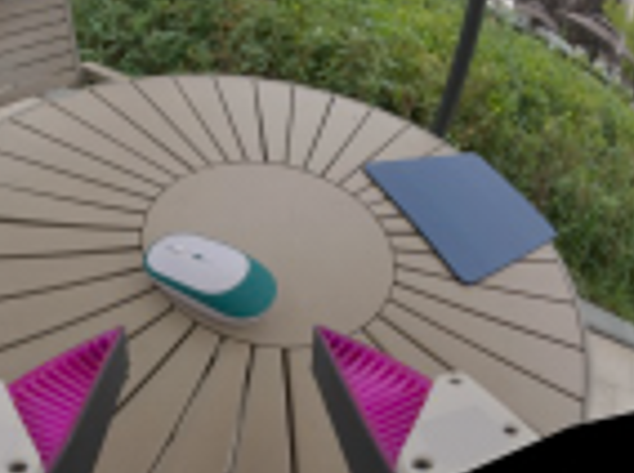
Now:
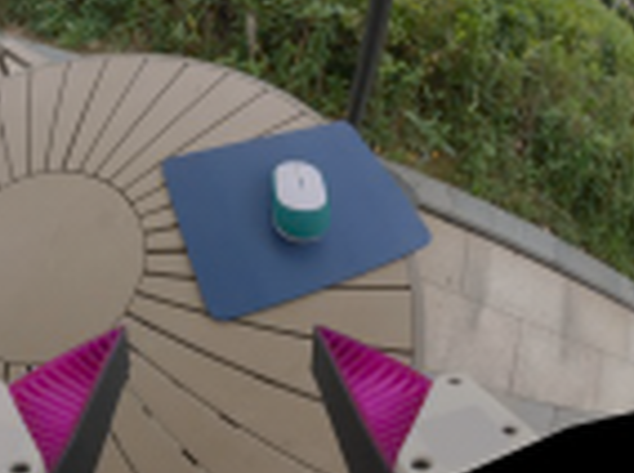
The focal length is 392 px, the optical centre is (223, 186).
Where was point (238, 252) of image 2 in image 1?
[456, 235]
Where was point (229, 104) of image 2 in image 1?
[388, 132]
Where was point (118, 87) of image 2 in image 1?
[281, 104]
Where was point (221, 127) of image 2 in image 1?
[391, 147]
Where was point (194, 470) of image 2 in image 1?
hidden
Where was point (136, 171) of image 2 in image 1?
[342, 171]
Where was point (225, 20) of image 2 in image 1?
hidden
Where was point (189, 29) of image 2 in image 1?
hidden
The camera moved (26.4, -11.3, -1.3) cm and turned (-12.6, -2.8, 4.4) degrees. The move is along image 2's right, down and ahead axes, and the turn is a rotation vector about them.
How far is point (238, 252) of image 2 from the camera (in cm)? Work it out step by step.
In image 1: (456, 235)
Lens distortion: too large to triangulate
Depth by eye ≈ 38.0 cm
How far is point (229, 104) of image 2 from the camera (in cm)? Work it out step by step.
In image 1: (388, 132)
Lens distortion: too large to triangulate
Depth by eye ≈ 53.8 cm
